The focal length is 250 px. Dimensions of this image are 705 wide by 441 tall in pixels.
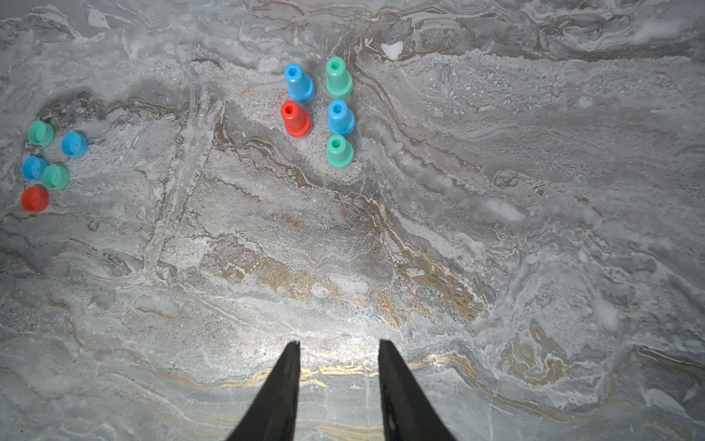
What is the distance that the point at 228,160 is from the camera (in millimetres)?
263

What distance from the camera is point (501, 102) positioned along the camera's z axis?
0.755 feet

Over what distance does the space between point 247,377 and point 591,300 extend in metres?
0.318

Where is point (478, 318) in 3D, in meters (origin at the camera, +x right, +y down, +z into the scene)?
(0.122, 0.085, 0.220)

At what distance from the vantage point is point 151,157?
275 millimetres

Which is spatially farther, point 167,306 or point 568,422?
point 167,306

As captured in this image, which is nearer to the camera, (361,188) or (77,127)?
(361,188)

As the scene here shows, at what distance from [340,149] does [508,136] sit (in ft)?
0.512

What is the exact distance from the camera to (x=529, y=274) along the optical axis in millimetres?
217

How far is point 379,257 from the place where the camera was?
9.27 inches

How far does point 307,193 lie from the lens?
0.249m

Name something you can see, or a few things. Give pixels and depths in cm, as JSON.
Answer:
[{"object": "red stamp", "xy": [295, 119], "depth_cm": 22.2}]

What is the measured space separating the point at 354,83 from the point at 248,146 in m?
0.125

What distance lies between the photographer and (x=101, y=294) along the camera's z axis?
0.889 feet

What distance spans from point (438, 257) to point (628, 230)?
0.514ft

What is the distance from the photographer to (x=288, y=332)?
242 mm

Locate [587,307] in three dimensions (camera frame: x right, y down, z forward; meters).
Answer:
(0.208, 0.073, 0.209)

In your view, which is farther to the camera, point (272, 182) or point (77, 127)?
point (77, 127)
